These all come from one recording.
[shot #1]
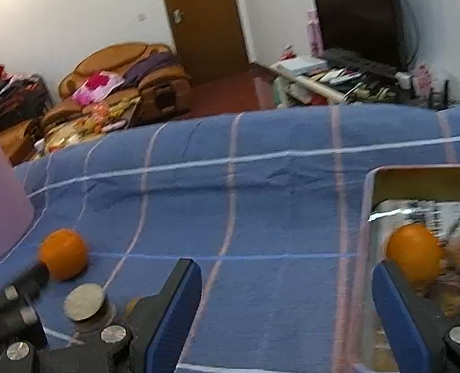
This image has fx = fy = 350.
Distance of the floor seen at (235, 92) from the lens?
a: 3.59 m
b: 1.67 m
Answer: a
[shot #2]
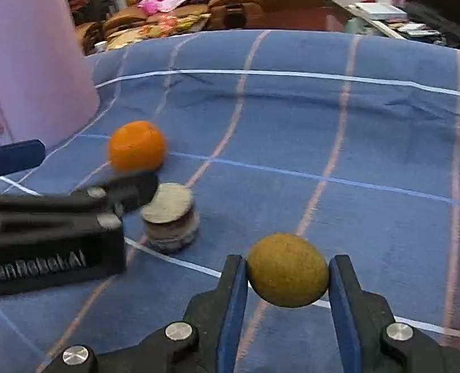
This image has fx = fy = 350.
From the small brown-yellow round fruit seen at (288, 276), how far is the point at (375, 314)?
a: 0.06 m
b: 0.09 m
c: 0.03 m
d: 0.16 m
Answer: c
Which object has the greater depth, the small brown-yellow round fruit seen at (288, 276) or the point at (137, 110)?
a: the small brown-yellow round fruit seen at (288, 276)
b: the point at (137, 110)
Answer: b
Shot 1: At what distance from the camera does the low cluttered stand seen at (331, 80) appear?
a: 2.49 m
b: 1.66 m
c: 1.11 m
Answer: b
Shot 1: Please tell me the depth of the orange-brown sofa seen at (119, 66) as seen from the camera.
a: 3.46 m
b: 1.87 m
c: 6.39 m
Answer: a
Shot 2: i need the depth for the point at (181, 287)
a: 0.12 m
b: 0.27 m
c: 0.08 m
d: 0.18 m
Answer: d
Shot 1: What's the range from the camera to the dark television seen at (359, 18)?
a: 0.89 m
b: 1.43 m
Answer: b
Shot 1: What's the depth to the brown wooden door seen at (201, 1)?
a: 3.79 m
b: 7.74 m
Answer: a
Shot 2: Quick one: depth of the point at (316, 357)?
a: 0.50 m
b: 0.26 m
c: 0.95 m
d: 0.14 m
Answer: d
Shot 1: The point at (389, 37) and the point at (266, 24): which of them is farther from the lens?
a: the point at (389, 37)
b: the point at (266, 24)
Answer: b
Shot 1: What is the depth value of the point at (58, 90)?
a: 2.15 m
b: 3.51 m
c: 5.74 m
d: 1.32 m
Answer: b
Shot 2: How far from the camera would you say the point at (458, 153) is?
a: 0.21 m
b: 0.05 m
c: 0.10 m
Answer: a
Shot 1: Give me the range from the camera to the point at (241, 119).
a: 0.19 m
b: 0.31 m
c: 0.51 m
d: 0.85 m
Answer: b
